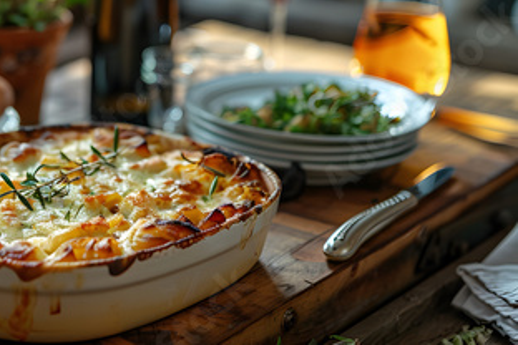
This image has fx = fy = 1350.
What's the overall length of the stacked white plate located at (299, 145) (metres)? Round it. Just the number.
0.2
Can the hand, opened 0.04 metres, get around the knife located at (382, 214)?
Yes.
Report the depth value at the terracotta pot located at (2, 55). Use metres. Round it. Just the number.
1.4
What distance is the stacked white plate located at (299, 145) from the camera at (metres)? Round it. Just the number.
1.3
